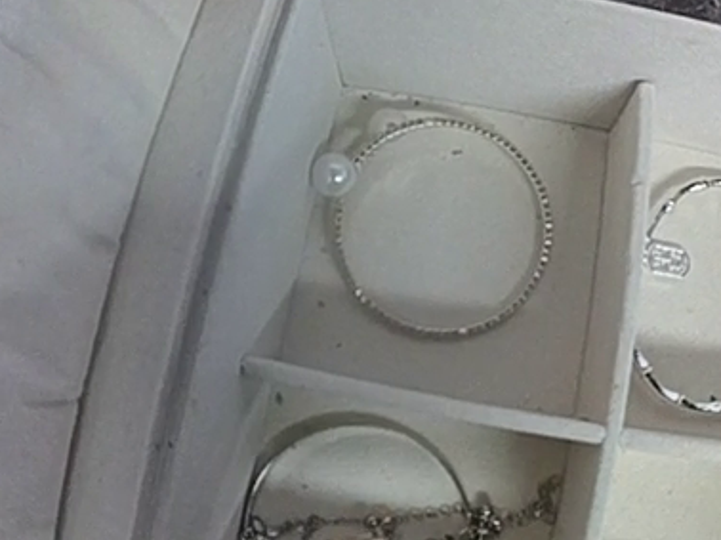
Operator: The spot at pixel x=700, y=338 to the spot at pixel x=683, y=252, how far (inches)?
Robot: Somewhere around 0.9 inches.
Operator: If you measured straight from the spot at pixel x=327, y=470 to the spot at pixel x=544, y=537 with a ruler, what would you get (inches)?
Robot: That's roughly 2.3 inches.
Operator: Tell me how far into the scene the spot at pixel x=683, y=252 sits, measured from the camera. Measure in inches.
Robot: The camera is 6.5 inches from the spot at pixel x=683, y=252.
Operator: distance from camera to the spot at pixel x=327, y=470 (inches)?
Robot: 6.5 inches.
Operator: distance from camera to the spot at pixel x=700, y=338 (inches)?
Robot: The depth is 6.3 inches.
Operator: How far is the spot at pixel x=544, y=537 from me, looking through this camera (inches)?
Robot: Depth: 6.1 inches.
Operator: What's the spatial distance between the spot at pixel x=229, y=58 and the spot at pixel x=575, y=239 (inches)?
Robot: About 3.9 inches apart.
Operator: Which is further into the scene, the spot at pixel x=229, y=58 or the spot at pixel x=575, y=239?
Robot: Looks like the spot at pixel x=575, y=239.
